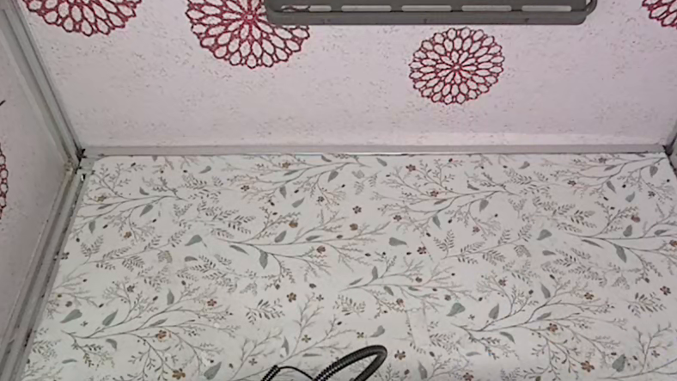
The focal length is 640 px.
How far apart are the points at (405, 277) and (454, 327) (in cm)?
11.7
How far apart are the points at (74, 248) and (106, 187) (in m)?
0.136
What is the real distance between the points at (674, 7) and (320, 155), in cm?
66.0
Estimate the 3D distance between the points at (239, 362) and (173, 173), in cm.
42.3
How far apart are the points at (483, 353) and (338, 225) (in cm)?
33.1
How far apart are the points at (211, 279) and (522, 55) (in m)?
0.663
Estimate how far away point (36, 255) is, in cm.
114.1
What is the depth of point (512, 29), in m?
1.090
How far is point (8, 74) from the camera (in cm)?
106.9
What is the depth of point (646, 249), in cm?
109.6
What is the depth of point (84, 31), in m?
1.076
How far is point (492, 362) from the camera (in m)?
0.958
